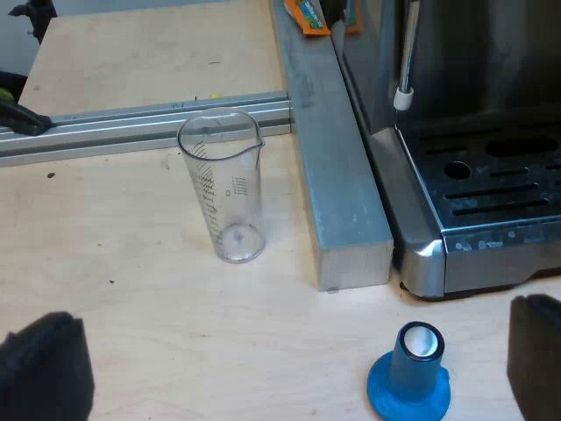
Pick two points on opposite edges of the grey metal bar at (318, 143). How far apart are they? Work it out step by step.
Real size ≈ 5.2 cm
Opposite edges: (296, 147), (360, 137)
Apparent size = √((360 - 296)² + (147 - 137)²) = 65 px
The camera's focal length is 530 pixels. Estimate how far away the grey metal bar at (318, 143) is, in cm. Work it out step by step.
Distance = focal length · real size / apparent size = 530 · 5.2 / 65 = 42.4 cm
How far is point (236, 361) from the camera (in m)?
0.359
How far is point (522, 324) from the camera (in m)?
0.115
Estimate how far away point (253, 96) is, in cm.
50.4
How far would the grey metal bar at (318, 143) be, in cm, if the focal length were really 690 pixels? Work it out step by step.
Distance = focal length · real size / apparent size = 690 · 5.2 / 65 = 55.2 cm
